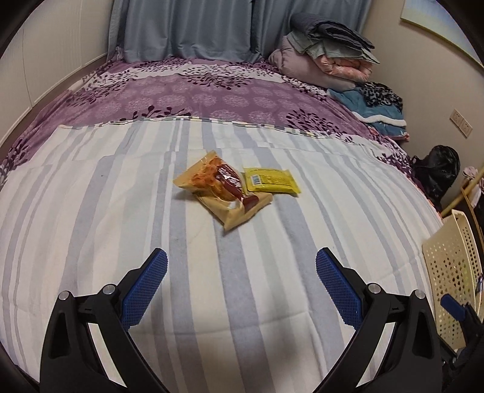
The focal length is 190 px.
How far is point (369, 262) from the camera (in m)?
0.202
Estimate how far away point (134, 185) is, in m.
0.228
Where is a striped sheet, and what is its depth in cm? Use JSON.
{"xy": [241, 314], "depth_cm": 14.8}
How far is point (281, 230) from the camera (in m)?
0.218
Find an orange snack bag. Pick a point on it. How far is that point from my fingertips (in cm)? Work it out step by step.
Where the fingertips would meet: at (239, 246), depth ≈ 13.1 cm
Orange snack bag: at (212, 180), depth ≈ 21.4 cm
Forward = object depth − fingertip depth = 21.4 − 13.1 = 8.3 cm
Right of the fingertips ≈ -3.2 cm
Down from the fingertips ≈ -5.5 cm
Straight-line distance = √(forward² + right² + down²) = √(8.3² + (-3.2)² + (-5.5)²) = 10.5 cm
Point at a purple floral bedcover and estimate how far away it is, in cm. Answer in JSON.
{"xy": [230, 92], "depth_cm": 65.2}
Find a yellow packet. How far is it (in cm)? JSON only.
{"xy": [259, 179], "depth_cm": 25.2}
